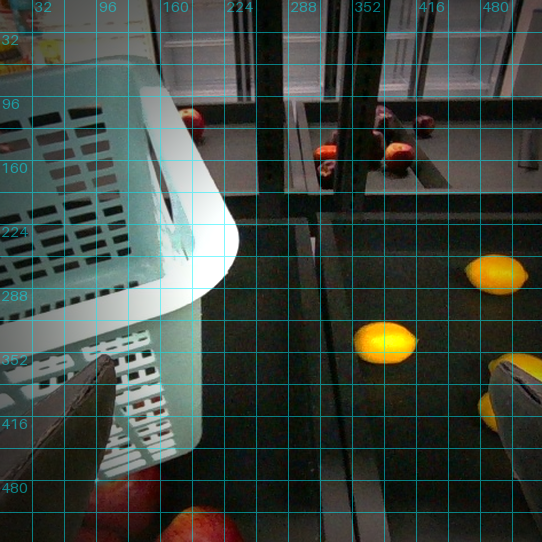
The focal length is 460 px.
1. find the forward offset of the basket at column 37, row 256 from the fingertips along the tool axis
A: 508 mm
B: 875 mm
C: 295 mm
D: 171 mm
C
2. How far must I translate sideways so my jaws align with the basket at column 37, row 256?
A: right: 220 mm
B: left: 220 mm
B
